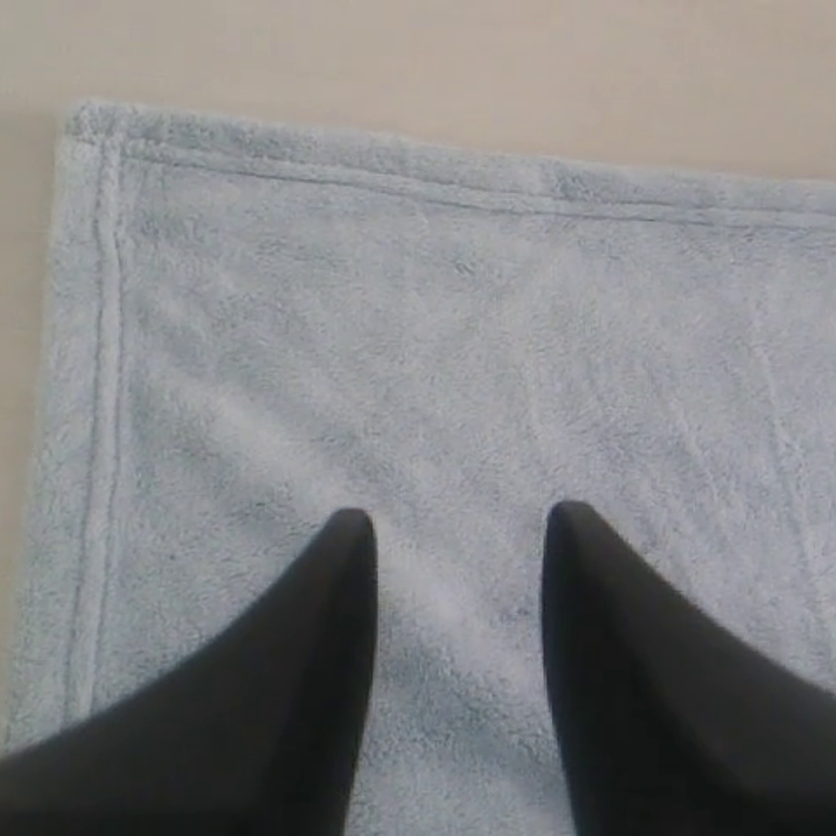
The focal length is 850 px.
**How far do the fingertips need to slide left or right to match up with the towel at column 605, row 349?**
2.0 inches to the right, roughly.

**Would the hand remain short of the towel at column 605, row 349 following a 3 inches forward move along its axis?**
yes

